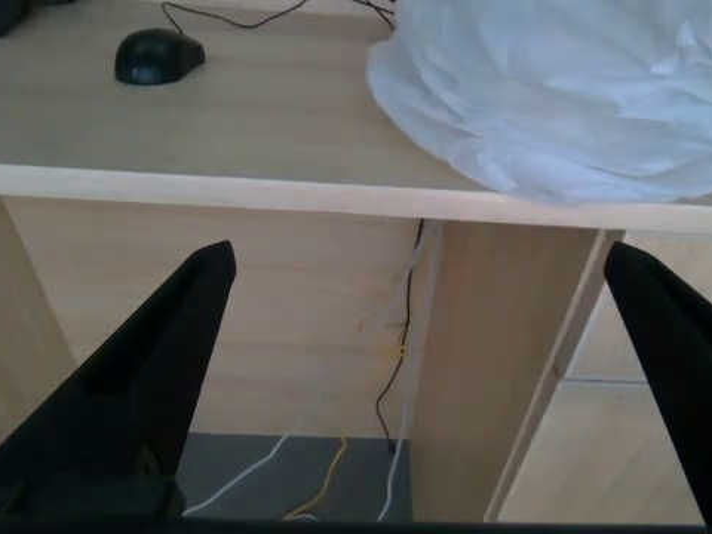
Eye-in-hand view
Input: From where this photo was taken, how far away is the shopping bag at 583,89, in mm?
Output: 208 millimetres
Input: Tell me how far into the scene the surface at 24,208 sits, measured from the camera. Report lengths in mm.
Output: 790 millimetres
Input: Please determine how far apart the shopping bag at 583,89 and the surface at 9,266 are. Report lengths in mm.
Output: 877 millimetres
Input: What's the depth of the surface at 367,488 in this frame, in mm?
Output: 1005 millimetres
Input: Depth of the surface at 9,266 from the viewer, in mm?
Output: 795 millimetres
Input: Would you say the surface at 629,58 lies more than 100 millimetres from where the camera is?
Output: yep
Input: Depth check: which is nearer the camera, the surface at 466,263 or the surface at 328,126?
Output: the surface at 328,126
